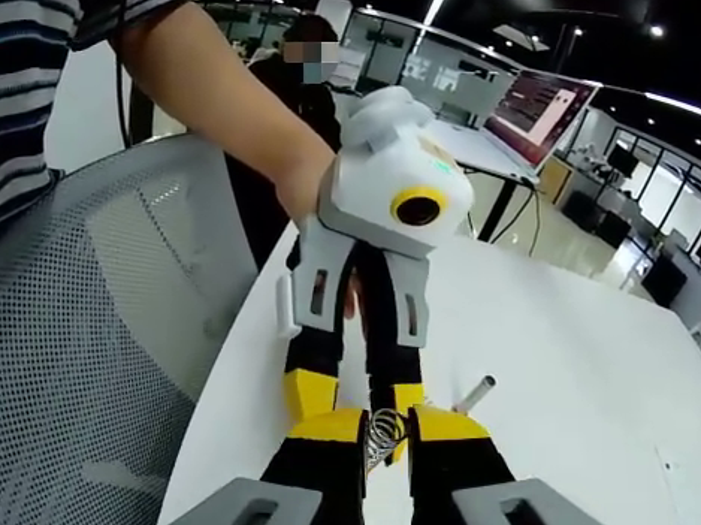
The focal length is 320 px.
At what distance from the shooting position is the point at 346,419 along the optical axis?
94 millimetres

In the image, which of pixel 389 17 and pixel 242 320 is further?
pixel 389 17

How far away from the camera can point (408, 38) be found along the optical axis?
4.356 meters

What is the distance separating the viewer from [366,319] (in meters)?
0.194

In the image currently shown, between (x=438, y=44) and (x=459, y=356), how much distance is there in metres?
5.672

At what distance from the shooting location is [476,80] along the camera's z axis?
4.453m

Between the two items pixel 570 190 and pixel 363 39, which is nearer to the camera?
pixel 570 190

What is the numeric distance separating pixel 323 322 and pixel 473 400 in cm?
17.4

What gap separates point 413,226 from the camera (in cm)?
16.4

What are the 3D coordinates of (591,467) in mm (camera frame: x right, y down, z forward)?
(255, 222, 212)

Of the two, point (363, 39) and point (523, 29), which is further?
point (363, 39)

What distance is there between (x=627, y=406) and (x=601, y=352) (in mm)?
114

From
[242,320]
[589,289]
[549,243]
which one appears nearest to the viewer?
[242,320]

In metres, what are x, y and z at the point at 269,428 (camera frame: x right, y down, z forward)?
(-0.065, 0.127, 0.216)

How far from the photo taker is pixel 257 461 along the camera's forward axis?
19.1cm

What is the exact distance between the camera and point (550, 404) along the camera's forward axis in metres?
0.284

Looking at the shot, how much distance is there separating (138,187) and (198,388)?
17.9cm

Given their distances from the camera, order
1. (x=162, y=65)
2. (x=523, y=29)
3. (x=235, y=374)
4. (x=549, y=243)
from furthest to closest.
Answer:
(x=523, y=29) → (x=549, y=243) → (x=235, y=374) → (x=162, y=65)

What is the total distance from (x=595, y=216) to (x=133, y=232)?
499.2cm

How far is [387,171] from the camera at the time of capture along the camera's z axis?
0.144 metres

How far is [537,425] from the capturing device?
258mm

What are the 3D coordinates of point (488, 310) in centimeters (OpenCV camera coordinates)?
(19.1, 6.6, 40.9)

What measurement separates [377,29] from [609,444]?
232.92 inches
